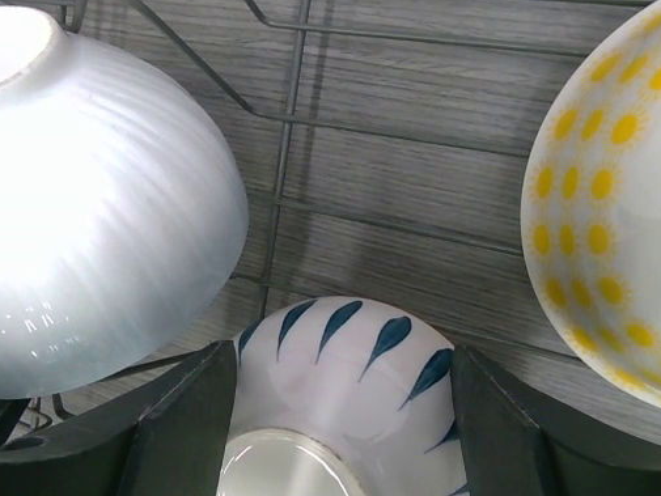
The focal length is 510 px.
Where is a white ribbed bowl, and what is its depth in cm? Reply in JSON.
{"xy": [90, 213], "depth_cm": 12.2}
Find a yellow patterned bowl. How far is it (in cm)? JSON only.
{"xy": [645, 194], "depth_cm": 10.9}
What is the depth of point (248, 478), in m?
0.14
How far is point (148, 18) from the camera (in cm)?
21.3
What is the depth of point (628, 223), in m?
0.11
